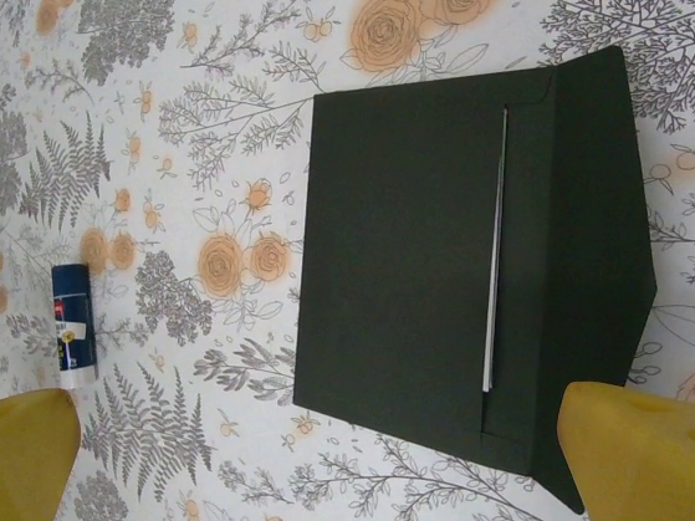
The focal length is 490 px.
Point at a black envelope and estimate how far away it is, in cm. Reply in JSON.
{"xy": [404, 157], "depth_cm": 24.2}
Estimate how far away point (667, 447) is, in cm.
6.8
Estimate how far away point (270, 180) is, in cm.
29.3
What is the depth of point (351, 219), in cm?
25.8
